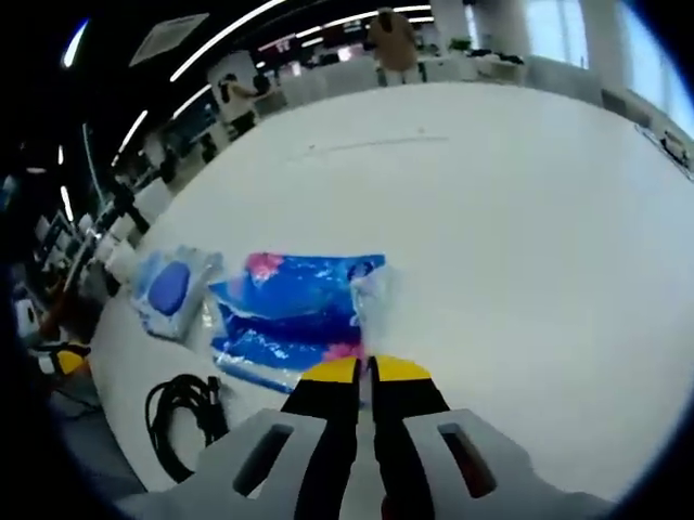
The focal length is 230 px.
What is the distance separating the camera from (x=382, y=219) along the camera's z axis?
0.21m

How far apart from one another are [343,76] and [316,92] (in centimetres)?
15.0

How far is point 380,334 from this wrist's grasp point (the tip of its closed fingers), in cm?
1.4

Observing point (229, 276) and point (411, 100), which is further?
point (411, 100)

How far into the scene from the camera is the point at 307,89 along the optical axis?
0.86m

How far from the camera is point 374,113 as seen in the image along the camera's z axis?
0.46 meters

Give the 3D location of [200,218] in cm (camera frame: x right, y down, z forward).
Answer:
(-29.0, -6.6, 34.8)

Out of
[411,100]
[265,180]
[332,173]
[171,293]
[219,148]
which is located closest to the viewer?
[171,293]

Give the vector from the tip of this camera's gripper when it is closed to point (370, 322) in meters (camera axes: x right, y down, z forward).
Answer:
(-0.003, -0.010, 0.019)

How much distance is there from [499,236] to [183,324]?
1.021 ft

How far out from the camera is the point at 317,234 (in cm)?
22.1

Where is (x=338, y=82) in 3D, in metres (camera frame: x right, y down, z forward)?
(-0.084, -0.777, 0.829)

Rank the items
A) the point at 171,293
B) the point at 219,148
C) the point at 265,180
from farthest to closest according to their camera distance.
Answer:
the point at 219,148, the point at 265,180, the point at 171,293

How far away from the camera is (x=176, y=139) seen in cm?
275.7

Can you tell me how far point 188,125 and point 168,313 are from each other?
14.481ft

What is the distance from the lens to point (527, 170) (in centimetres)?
20.8

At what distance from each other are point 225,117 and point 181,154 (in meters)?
1.46

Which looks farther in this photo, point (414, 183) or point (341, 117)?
point (341, 117)

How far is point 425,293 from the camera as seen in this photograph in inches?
5.96

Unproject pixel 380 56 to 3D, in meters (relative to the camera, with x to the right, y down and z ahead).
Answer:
(0.251, -2.197, 1.847)

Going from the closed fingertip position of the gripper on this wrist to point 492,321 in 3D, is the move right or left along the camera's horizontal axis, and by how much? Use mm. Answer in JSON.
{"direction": "right", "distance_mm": 75}

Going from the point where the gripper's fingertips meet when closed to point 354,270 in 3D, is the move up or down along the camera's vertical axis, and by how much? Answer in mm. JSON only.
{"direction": "up", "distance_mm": 44}

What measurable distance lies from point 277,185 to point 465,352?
32.2cm

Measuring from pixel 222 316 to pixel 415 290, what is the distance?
0.16 meters

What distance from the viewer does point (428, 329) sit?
13.4cm

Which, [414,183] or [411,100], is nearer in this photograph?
[414,183]

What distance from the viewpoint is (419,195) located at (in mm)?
221
